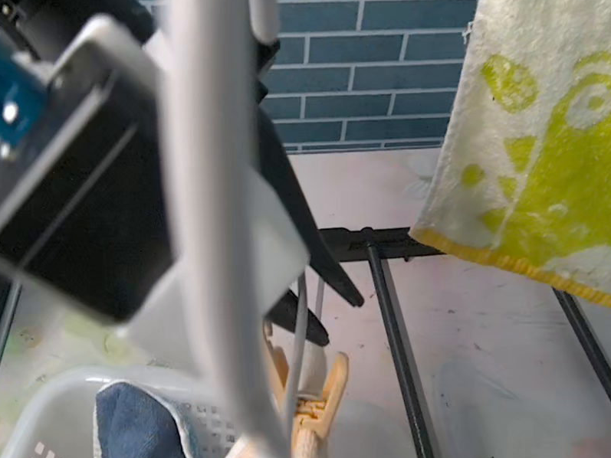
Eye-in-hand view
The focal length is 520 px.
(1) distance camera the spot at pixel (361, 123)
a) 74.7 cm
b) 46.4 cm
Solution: a
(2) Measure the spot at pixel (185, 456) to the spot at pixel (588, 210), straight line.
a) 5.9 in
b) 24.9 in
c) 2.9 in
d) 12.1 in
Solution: d
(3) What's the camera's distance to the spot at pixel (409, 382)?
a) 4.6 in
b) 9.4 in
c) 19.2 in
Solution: c
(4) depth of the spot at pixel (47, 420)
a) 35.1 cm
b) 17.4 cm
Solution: a
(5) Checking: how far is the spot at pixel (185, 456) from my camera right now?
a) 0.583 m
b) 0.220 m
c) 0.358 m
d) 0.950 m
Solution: c
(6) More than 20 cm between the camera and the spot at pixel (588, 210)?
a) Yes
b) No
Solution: a
